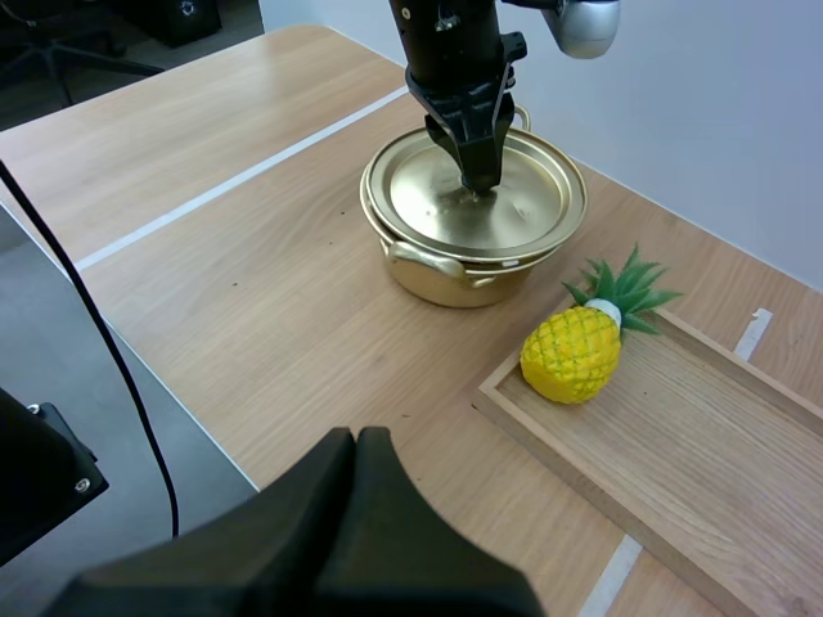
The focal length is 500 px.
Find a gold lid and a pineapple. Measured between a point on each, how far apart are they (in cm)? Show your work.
Gold lid: pixel (533, 212), depth ≈ 37.6 cm
Pineapple: pixel (570, 356), depth ≈ 31.0 cm
Offset in the image plane ≈ 10.3 cm
Depth offset = 37.6 - 31.0 = 6.6 cm
Straight-line distance = √(offset in the image plane² + depth offset²) = √(10.3² + 6.6²) = 12.2 cm
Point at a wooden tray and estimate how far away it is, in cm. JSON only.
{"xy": [696, 450], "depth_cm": 33.7}
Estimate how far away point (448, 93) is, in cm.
29.5
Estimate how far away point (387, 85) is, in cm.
59.9
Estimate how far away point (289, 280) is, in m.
0.412
